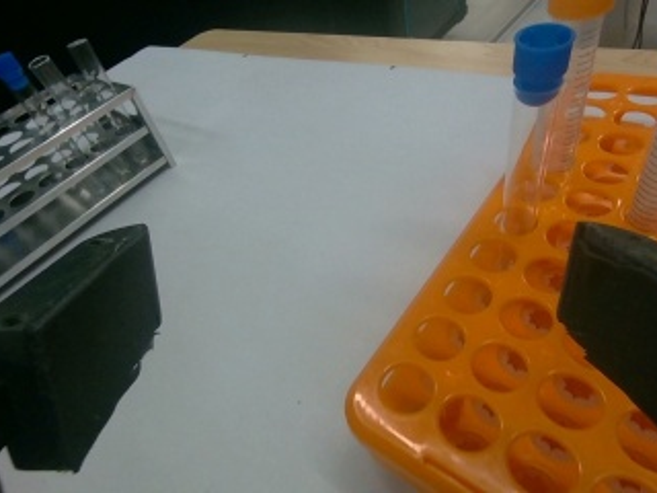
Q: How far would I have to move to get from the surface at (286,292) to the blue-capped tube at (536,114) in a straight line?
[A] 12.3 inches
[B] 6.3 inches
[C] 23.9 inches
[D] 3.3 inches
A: [B]
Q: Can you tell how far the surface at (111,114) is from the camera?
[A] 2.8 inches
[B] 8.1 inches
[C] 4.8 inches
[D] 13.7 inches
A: [D]
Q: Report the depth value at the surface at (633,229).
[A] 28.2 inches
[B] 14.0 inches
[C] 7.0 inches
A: [C]
